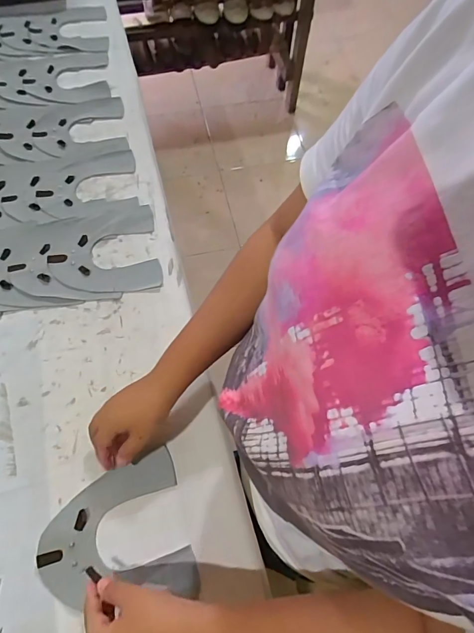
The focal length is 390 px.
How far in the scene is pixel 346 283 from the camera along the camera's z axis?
0.207 m

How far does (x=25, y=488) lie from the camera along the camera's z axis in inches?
18.16

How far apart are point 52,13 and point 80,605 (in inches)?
43.39

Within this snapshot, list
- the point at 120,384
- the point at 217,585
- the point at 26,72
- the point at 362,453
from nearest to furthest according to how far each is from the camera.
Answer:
the point at 362,453 < the point at 217,585 < the point at 120,384 < the point at 26,72

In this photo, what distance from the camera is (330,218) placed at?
0.747 ft

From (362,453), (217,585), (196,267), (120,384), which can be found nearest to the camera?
(362,453)

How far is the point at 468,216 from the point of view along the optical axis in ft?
0.571

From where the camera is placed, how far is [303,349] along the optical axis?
0.742 feet

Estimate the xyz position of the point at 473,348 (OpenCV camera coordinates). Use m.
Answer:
(0.098, 0.013, 0.160)

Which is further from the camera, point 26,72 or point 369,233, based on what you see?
point 26,72

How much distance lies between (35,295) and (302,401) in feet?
1.585

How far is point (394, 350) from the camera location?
185 mm

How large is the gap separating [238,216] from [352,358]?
1.574 meters

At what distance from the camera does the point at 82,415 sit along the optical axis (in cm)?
49.8

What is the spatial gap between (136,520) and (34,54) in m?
0.909

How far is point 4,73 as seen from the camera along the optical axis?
0.774m

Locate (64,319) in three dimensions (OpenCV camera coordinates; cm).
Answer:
(-24.8, 0.4, 55.5)

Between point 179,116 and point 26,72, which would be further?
point 179,116

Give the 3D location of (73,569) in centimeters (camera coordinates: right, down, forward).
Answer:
(-18.0, 27.9, 42.4)

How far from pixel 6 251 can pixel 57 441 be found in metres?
0.309

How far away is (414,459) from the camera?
0.165 m

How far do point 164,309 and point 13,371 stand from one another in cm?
21.8
